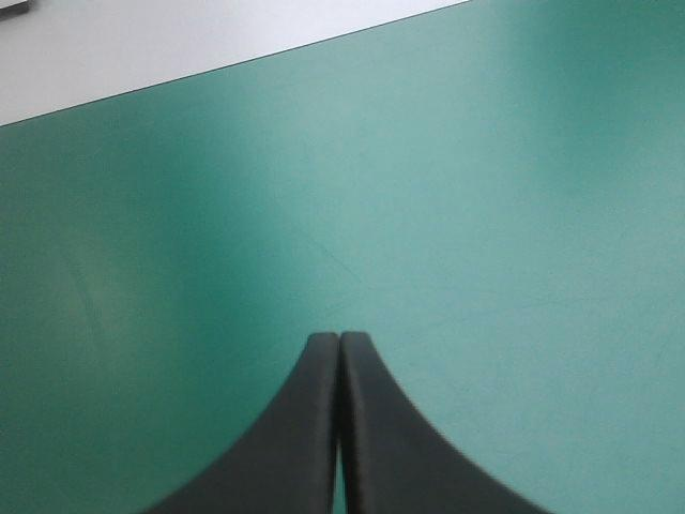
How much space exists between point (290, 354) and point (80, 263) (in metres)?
0.227

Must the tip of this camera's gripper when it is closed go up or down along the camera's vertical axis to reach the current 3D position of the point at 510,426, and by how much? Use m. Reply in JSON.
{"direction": "down", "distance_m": 0.124}

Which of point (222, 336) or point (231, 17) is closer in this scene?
point (222, 336)

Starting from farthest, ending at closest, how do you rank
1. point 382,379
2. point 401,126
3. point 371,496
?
1. point 401,126
2. point 382,379
3. point 371,496

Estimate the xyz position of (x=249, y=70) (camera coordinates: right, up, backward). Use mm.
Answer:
(-103, 188, -621)

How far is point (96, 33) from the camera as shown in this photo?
0.661m

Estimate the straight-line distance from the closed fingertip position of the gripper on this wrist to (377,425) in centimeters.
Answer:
4.1

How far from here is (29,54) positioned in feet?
2.135

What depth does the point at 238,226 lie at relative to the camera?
52.4 cm

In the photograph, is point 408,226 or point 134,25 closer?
point 408,226

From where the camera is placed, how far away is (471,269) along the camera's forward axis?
0.486m

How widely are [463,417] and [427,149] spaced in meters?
0.266

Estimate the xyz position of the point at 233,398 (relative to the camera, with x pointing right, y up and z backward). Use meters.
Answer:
(-0.088, -0.142, -0.447)

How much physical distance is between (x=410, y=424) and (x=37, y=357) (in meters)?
0.490

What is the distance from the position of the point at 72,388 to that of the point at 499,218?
413mm

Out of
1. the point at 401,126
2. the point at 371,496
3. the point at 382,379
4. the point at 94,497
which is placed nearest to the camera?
the point at 371,496

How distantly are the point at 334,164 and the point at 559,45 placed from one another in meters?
0.298

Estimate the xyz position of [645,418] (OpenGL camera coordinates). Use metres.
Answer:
(0.240, -0.147, -0.418)

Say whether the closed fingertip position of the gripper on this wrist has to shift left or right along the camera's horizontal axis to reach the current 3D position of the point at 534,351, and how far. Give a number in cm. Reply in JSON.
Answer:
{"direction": "right", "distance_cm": 16.3}

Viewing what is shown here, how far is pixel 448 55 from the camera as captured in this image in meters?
0.613

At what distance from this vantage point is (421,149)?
1.817 feet

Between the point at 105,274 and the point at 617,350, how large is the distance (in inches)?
18.15

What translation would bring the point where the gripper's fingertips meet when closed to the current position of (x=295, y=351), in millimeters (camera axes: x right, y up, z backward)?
(-38, -74, -342)

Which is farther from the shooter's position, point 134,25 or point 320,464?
point 134,25

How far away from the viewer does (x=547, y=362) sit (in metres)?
0.442

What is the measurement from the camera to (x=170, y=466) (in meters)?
0.426

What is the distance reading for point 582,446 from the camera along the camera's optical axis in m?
0.412
